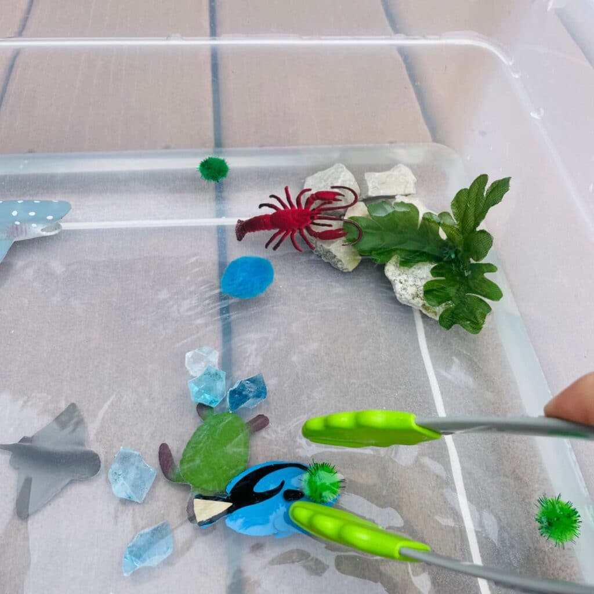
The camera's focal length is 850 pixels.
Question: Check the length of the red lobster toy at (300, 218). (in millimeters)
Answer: approx. 72 millimeters

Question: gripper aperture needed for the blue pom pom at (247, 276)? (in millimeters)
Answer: approx. 31 millimeters

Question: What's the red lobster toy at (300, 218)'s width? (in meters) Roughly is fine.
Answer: approx. 0.04 meters

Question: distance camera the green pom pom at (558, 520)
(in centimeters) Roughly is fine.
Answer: approx. 43 centimeters

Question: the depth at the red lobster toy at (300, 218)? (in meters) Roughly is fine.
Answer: approx. 0.49 meters

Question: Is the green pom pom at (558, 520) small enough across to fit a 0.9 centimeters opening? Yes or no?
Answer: no

